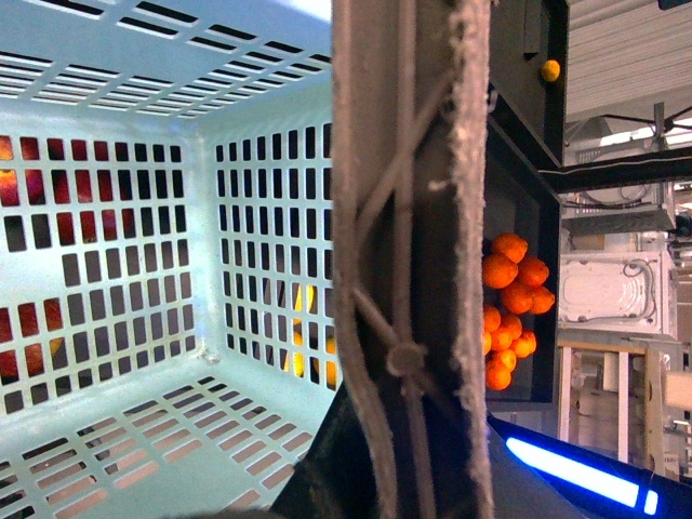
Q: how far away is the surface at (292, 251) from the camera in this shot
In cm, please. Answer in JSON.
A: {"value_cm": 30.7}
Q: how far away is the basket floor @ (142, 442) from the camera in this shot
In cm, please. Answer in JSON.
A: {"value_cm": 27.3}
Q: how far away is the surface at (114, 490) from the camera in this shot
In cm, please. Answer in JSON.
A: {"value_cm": 23.3}
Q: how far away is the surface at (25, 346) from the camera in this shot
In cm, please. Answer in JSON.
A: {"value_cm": 27.3}
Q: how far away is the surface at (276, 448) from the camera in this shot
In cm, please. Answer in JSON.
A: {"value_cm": 26.8}
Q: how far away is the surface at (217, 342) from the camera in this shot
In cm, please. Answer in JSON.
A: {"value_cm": 36.4}
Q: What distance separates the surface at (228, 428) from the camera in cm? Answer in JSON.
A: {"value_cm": 28.7}
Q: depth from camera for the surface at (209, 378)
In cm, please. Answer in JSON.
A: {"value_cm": 33.8}
